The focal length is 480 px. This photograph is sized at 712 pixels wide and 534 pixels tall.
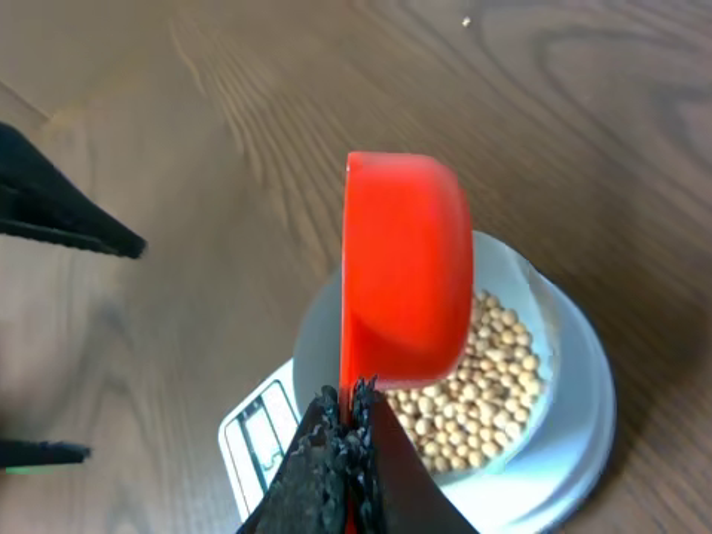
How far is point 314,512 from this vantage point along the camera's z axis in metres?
0.062

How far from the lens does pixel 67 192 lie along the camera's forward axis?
8.04 inches

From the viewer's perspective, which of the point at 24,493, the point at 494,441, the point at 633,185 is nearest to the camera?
the point at 494,441

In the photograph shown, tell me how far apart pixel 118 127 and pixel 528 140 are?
0.581m

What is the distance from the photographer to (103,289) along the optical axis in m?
0.493

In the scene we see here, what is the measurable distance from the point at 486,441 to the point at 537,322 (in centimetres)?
5.7

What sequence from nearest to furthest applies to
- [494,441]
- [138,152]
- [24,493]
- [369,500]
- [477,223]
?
[369,500] < [494,441] < [477,223] < [24,493] < [138,152]

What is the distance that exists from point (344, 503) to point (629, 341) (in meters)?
0.232

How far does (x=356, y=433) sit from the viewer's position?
0.082m

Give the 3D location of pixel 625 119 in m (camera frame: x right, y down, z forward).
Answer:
(0.170, -0.094, 0.311)

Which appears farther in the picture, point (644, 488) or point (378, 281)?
point (644, 488)

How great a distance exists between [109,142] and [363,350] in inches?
27.15

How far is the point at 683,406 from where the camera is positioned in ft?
0.742

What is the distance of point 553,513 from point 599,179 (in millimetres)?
194

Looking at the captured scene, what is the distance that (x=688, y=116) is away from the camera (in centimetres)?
29.2

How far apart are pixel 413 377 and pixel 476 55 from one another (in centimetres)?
36.6

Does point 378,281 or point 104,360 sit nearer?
point 378,281

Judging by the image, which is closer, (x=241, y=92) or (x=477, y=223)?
(x=477, y=223)

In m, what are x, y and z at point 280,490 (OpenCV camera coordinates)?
(-0.011, 0.031, 0.067)

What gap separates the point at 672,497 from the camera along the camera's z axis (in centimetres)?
21.3

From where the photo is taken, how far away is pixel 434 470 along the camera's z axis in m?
0.219

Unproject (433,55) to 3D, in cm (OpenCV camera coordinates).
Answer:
(6.8, -18.7, 42.8)

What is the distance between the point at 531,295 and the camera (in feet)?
0.657
